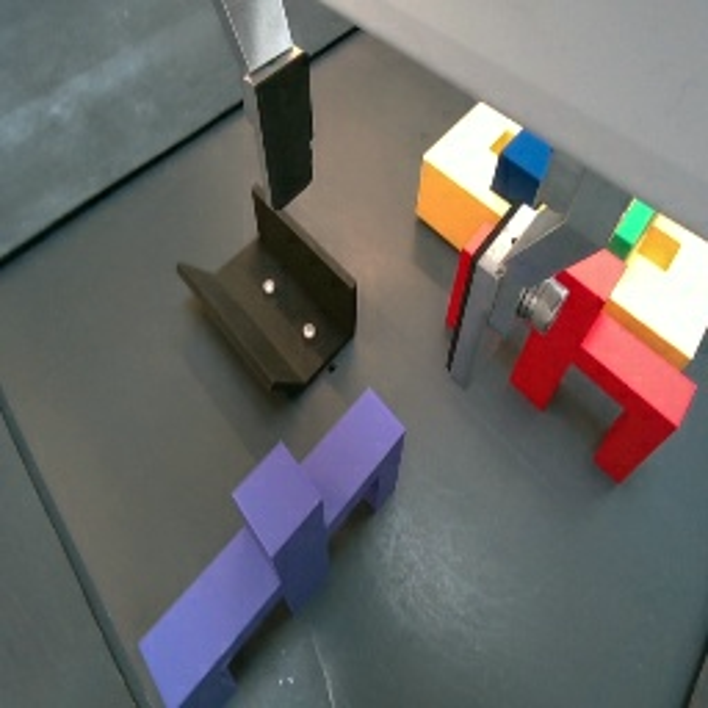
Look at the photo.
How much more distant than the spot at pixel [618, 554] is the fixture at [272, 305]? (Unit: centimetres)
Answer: 8.2 cm
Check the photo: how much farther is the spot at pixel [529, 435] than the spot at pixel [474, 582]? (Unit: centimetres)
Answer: 4.4 cm
